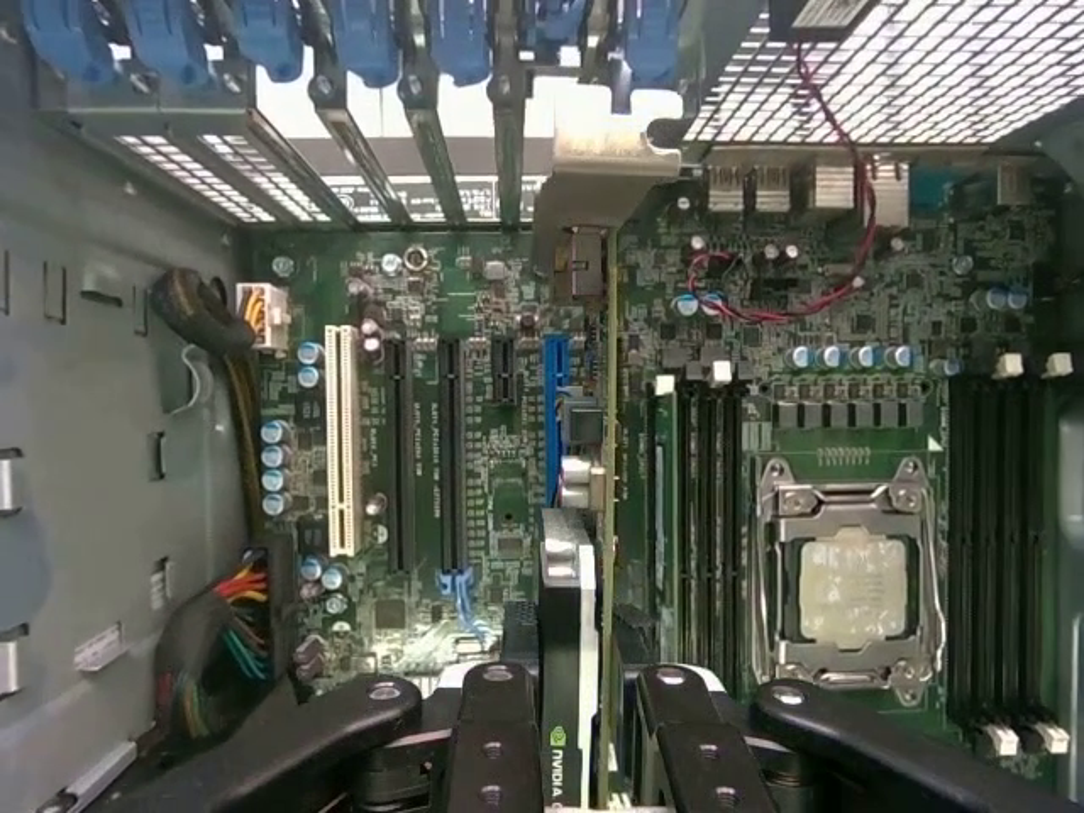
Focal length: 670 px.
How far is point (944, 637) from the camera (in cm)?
26.6
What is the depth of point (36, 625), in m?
0.15
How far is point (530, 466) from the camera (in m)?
0.26
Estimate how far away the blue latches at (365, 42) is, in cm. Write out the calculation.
Physical size: about 1.2 cm
Edge pixels: (338, 45), (395, 40)
Size in pixels = sqrt((395 - 338)^2 + (45 - 40)^2) = 57 px
Depth = focal length * physical size / size in pixels = 670 * 1.2 / 57 = 14.1 cm
